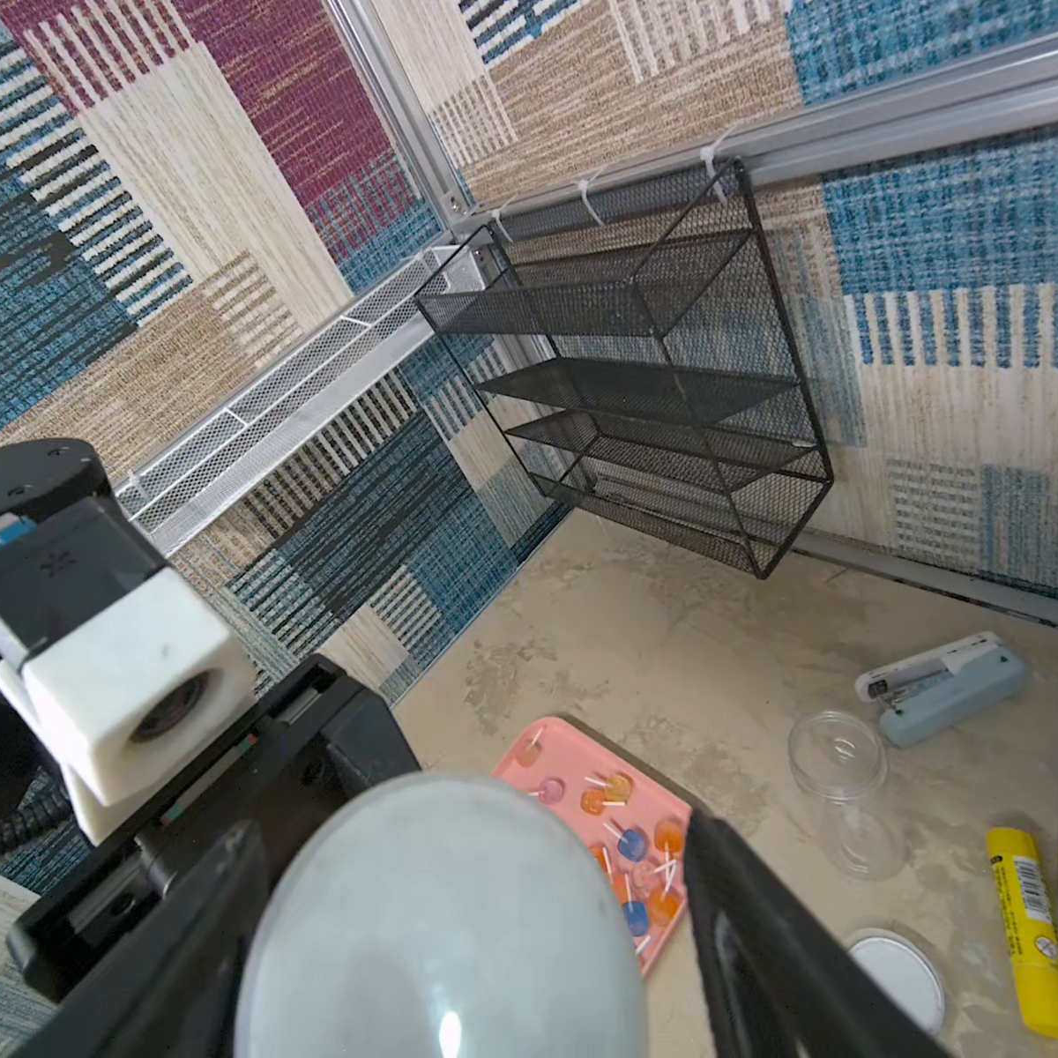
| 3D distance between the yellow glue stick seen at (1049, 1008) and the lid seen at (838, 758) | 14.5 cm |
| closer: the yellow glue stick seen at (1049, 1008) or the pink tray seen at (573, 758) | The yellow glue stick |
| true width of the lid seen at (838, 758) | 5.4 cm |
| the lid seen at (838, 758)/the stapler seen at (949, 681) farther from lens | The stapler |
